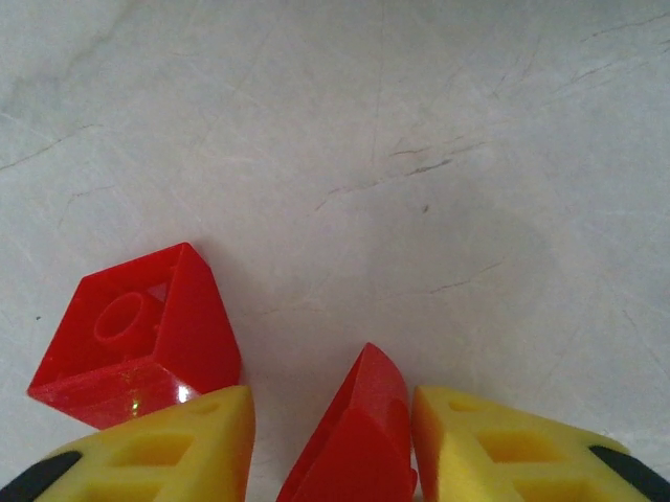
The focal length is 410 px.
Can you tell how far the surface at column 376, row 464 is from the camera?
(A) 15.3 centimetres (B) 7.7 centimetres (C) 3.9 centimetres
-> B
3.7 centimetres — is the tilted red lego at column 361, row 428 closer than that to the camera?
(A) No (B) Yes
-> A
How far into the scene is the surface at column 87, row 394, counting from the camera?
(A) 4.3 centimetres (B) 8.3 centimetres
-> B
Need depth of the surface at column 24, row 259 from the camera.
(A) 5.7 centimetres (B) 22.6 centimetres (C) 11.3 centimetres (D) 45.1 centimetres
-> C
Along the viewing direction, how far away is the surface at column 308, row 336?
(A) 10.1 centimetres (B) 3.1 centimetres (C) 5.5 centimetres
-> A
